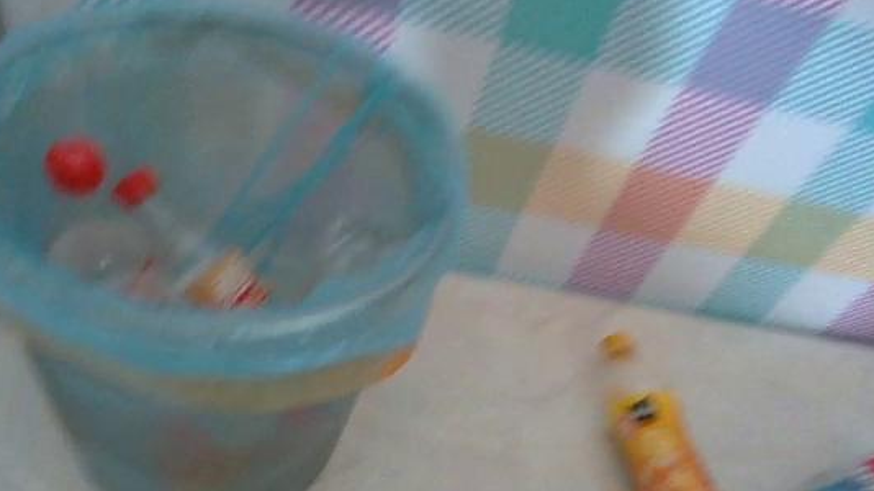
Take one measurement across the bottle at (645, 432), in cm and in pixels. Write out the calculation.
True size ≈ 6.0 cm
Endpoints: (619, 444), (681, 416)
Apparent size = sqrt((681 - 619)^2 + (444 - 416)^2) = 68 px
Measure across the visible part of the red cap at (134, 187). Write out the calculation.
True size ≈ 3.3 cm
Endpoints: (115, 200), (155, 175)
Apparent size = sqrt((155 - 115)^2 + (200 - 175)^2) = 47 px
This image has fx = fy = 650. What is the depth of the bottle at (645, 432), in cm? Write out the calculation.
Depth = focal length * true size / apparent size = 650 * 6.0 / 68 = 57.4 cm
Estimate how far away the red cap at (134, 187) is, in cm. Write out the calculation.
Depth = focal length * true size / apparent size = 650 * 3.3 / 47 = 45.6 cm
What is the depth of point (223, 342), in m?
0.26
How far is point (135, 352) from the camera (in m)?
0.26
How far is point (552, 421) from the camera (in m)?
0.61
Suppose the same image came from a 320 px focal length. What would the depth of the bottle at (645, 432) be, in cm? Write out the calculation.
Depth = focal length * true size / apparent size = 320 * 6.0 / 68 = 28.2 cm
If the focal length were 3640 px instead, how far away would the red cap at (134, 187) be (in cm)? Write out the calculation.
Depth = focal length * true size / apparent size = 3640 * 3.3 / 47 = 255.6 cm
